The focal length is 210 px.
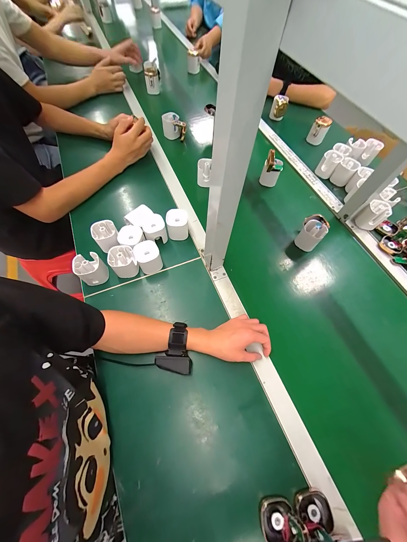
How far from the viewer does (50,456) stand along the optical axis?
20.5 cm

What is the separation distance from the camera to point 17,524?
0.546 ft

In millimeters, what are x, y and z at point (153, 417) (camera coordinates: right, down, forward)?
(-95, 280, 394)

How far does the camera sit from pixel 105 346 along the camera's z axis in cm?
39.3

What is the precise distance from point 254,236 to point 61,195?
555 mm

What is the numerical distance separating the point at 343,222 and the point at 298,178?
20.9 centimetres

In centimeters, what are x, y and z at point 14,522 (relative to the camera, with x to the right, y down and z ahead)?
(-15.1, 20.2, 16.5)

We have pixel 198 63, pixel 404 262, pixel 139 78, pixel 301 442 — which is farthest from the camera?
pixel 139 78

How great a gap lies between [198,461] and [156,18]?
1884 mm

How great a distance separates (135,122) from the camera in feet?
2.050

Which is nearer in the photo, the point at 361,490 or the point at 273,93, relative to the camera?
the point at 361,490

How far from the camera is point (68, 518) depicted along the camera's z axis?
0.720ft

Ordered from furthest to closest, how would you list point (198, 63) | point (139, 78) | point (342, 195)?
point (139, 78) > point (198, 63) > point (342, 195)

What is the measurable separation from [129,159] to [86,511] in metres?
0.783

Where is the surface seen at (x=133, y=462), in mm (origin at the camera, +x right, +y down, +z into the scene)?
(-122, 335, 359)

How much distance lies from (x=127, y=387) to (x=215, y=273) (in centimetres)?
31.4

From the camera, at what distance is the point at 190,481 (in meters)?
0.346

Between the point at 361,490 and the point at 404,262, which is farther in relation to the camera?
the point at 404,262

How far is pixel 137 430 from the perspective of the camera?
38.4 centimetres

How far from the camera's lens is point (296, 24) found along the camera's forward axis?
176 millimetres

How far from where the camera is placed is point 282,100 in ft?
2.621

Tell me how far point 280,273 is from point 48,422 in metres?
0.544

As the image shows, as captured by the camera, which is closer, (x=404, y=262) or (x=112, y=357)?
(x=112, y=357)
